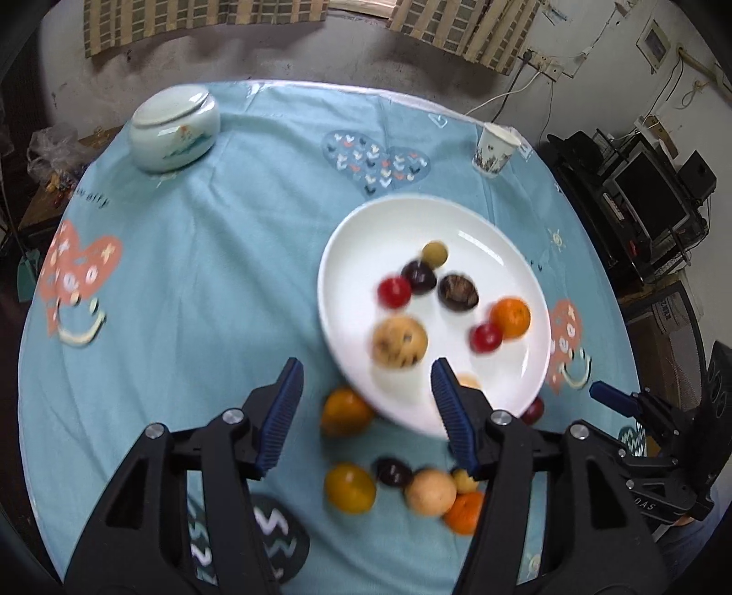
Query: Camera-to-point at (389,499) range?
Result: around 18.5 centimetres
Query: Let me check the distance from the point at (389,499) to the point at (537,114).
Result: around 141.3 centimetres
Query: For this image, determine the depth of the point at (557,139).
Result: around 93.0 centimetres
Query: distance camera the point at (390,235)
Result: around 29.3 centimetres
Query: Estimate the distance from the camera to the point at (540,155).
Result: around 108.0 centimetres
